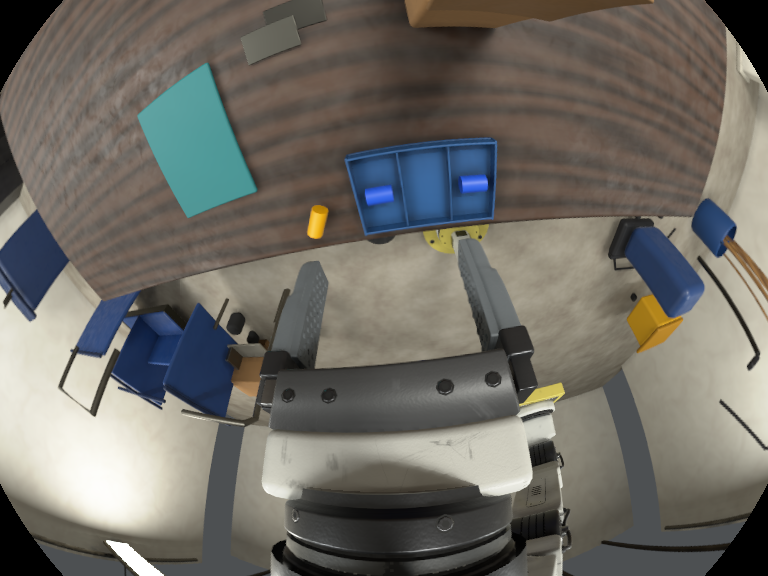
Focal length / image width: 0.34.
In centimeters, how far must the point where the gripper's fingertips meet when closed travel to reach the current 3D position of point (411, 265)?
143.1

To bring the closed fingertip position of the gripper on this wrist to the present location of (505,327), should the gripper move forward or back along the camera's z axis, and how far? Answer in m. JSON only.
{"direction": "back", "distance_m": 0.048}

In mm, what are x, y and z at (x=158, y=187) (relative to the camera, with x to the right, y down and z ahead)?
(-439, -196, 344)

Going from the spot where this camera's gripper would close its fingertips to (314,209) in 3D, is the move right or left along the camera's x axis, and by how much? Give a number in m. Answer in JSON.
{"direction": "left", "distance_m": 0.115}

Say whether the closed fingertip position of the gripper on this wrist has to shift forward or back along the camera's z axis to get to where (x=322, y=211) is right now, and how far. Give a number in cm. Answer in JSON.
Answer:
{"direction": "forward", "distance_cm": 26.9}

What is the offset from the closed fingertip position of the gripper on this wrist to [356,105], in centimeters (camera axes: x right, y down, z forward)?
(-4.0, -23.6, 16.4)

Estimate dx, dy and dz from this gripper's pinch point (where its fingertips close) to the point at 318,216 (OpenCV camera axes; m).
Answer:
(-0.107, -0.101, 0.265)

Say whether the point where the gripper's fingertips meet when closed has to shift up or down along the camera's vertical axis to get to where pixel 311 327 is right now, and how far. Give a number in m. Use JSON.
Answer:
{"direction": "down", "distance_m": 0.030}

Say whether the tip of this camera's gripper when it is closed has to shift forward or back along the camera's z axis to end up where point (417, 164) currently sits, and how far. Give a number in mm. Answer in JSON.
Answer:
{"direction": "forward", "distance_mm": 227}

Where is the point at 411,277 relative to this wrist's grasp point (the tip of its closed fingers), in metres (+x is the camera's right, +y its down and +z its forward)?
(0.169, -0.053, 1.489)

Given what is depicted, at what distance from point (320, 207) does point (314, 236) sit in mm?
51

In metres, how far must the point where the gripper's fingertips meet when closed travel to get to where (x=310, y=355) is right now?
0.06

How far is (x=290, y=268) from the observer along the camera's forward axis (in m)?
1.55

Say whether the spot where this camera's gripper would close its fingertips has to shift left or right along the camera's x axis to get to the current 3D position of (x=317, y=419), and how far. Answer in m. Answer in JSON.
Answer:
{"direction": "left", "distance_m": 0.021}

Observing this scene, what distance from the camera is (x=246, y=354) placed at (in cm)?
173.2

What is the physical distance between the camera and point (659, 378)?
223.0 cm

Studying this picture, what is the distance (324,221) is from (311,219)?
22 millimetres

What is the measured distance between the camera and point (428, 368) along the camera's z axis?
2.65 inches

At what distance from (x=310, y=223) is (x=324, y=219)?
2.5 centimetres

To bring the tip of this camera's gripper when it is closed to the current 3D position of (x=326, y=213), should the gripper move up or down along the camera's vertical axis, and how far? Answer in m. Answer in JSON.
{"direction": "up", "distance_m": 0.107}
